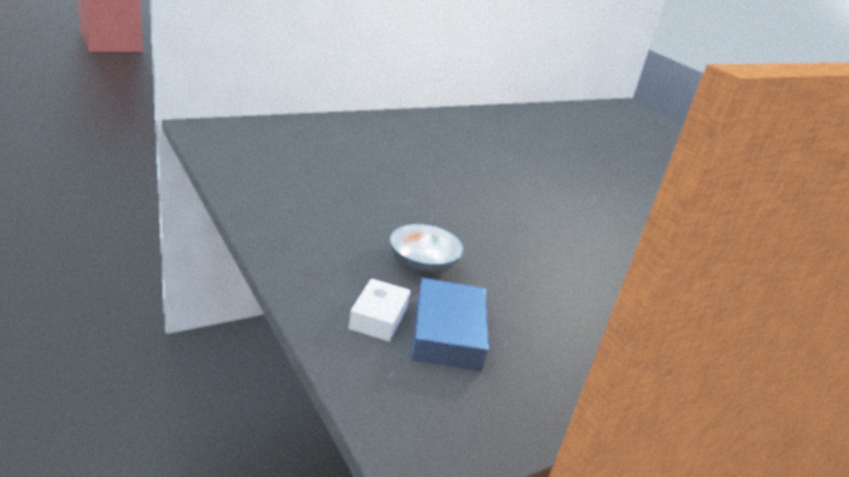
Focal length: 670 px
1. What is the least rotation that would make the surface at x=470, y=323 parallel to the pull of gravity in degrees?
90°
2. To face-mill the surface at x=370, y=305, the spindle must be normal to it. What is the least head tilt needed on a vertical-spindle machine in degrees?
1°
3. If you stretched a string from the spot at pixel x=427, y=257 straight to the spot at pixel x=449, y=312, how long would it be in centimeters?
21.5 cm
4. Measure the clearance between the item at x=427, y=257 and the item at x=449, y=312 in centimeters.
4.1 cm
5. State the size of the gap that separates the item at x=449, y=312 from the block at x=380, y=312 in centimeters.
1.7 cm
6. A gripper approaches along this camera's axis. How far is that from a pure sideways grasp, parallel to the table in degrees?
30°
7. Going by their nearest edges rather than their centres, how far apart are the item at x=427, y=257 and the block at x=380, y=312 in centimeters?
7.0 cm
